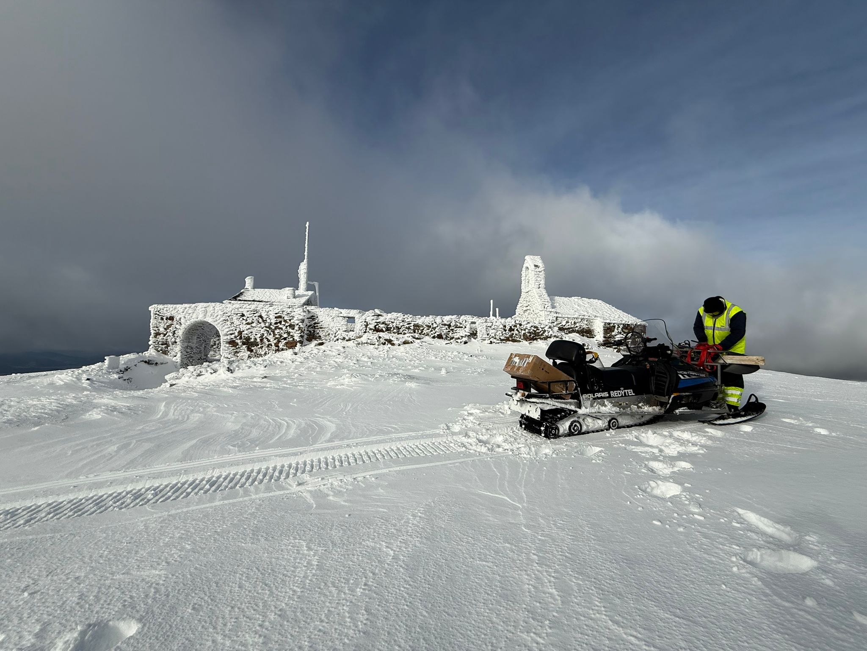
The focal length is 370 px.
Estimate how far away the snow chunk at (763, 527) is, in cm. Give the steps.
Endpoints: (734, 510), (798, 538)
Real span: about 35.7 cm
Span in the image = sqrt((798 - 734)^2 + (538 - 510)^2) = 70 px
Depth = focal length * real span / span in the image = 370 * 35.7 / 70 = 188.7 cm
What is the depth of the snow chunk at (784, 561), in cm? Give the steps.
Endpoints: (744, 561), (816, 561)
Real span: about 31.6 cm
Span in the image = 816 - 744 = 72 px
Depth = focal length * real span / span in the image = 370 * 31.6 / 72 = 162.4 cm
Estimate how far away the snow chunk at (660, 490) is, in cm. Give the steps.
Endpoints: (639, 485), (681, 492)
Real span: about 27.8 cm
Span in the image = sqrt((681 - 639)^2 + (492 - 485)^2) = 43 px
Depth = focal length * real span / span in the image = 370 * 27.8 / 43 = 239.2 cm
